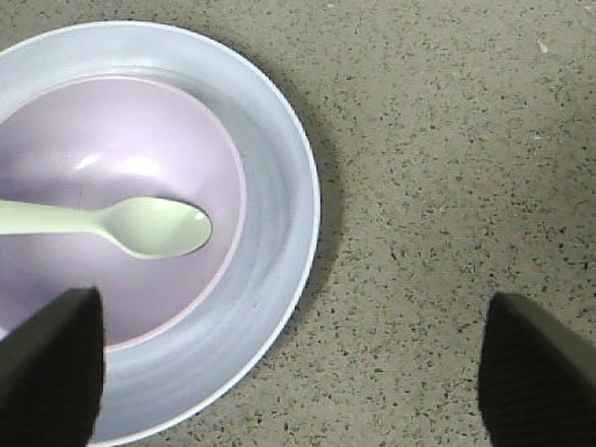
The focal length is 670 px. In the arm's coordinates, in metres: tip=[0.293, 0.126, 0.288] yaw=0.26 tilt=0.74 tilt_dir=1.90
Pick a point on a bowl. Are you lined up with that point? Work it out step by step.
Bowl: pixel (170, 366)
Going straight down, the gripper lands at: (316, 394)
Offset right in the image: about -0.068 m
Offset up in the image: about 0.011 m
Image right, in the arm's axes = (cos(yaw), sin(yaw)) = (cos(0.26), sin(0.26)) = (0.966, 0.257)
Image up, in the arm's axes = (-sin(yaw), cos(yaw)) = (-0.257, 0.966)
Move = offset right * image right + offset up * image up = -0.068 * (0.966, 0.257) + 0.011 * (-0.257, 0.966) = (-0.069, -0.007) m
Goal = tip + move = (0.293, 0.126) + (-0.069, -0.007) = (0.224, 0.119) m
Length of the move = sqrt((-0.069)^2 + (-0.007)^2) = 0.069 m
Lined up (within 0.02 m)? 0.069 >= 0.02, so no
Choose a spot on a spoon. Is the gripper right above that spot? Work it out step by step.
Spoon: pixel (152, 227)
Going straight down, the gripper lands at: (316, 394)
Offset right in the image: about -0.081 m
Offset up in the image: about 0.076 m
Image right, in the arm's axes = (cos(yaw), sin(yaw)) = (cos(0.26), sin(0.26)) = (0.966, 0.257)
Image up, in the arm's axes = (-sin(yaw), cos(yaw)) = (-0.257, 0.966)
Move = offset right * image right + offset up * image up = -0.081 * (0.966, 0.257) + 0.076 * (-0.257, 0.966) = (-0.098, 0.053) m
Goal = tip + move = (0.293, 0.126) + (-0.098, 0.053) = (0.195, 0.179) m
Length of the move = sqrt((-0.098)^2 + 0.053^2) = 0.111 m
Lined up (within 0.02 m)? 0.111 >= 0.02, so no
